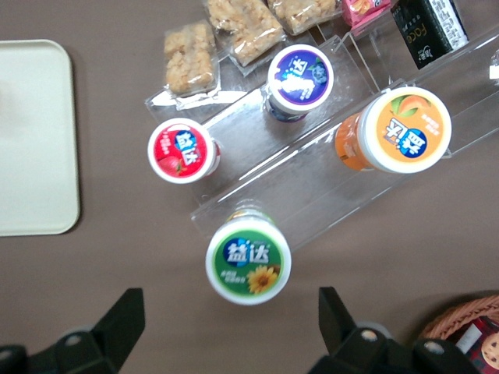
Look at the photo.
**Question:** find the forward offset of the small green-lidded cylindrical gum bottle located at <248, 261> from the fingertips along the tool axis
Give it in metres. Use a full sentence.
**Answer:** Depth-wise, along the approach, the small green-lidded cylindrical gum bottle located at <248, 261> lies in front of the fingers by 0.034 metres.

